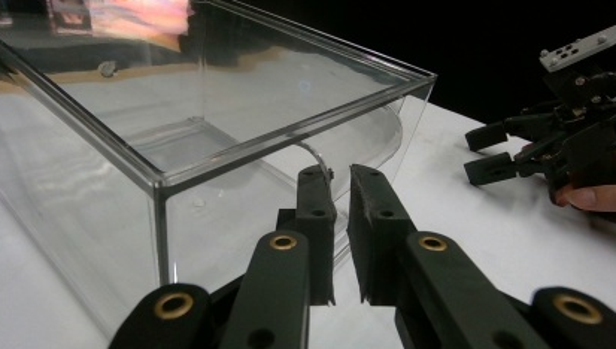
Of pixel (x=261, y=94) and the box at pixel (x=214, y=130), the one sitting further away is the box at pixel (x=214, y=130).
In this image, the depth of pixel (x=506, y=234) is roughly 25.9 centimetres.
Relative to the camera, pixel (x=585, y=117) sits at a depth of 27.0 centimetres.
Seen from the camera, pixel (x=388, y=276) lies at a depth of 7.9 centimetres.
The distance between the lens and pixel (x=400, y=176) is 30.1 centimetres.
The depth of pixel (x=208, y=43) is 26.8 centimetres.
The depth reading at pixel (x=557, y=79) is 26.9 centimetres.
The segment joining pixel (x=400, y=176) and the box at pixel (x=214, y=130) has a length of 17.7 centimetres.
